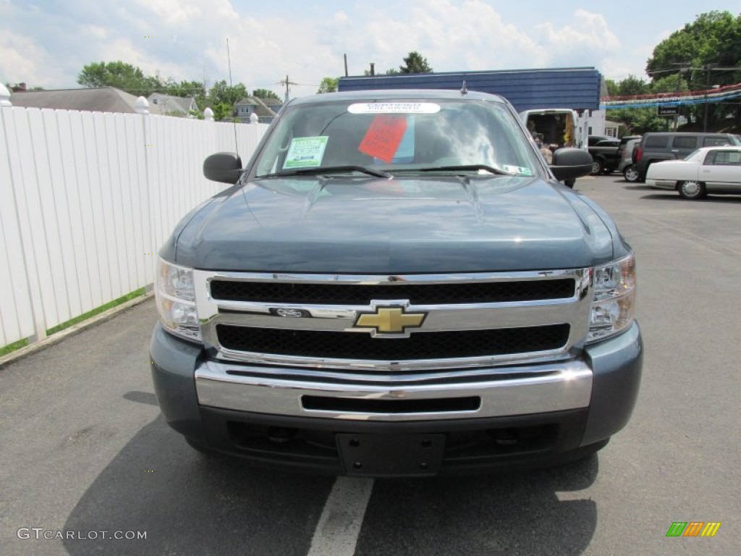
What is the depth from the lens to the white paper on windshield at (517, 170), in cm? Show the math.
Opposite edges: (502, 168), (532, 172)
Physical size parallel to the image plane: about 16.8 cm
Apparent size = sqrt((532 - 502)^2 + (172 - 168)^2) = 30 px
Focal length: about 560 px
Distance = focal length * physical size / apparent size = 560 * 16.8 / 30 = 313.6 cm
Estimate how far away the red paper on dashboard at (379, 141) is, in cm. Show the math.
Opposite edges: (397, 115), (377, 159)
Physical size parallel to the image plane: about 29.2 cm
Apparent size = sqrt((397 - 377)^2 + (159 - 115)^2) = 48 px
Distance = focal length * physical size / apparent size = 560 * 29.2 / 48 = 340.7 cm
